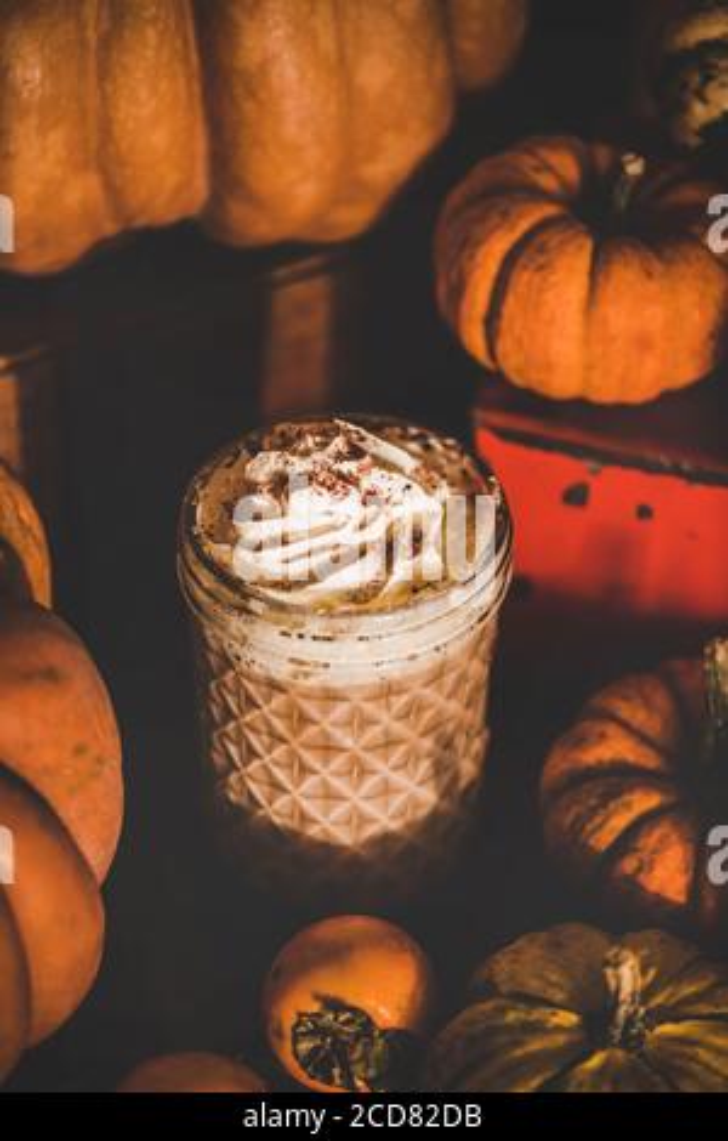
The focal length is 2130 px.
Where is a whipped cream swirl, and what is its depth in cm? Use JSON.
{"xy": [340, 518], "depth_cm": 45.4}
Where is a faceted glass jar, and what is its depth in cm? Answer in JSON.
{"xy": [345, 724], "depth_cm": 47.2}
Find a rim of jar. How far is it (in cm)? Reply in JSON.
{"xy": [340, 620], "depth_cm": 44.7}
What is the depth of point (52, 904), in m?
0.435
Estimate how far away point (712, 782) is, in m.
0.495
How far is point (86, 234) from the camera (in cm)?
53.1
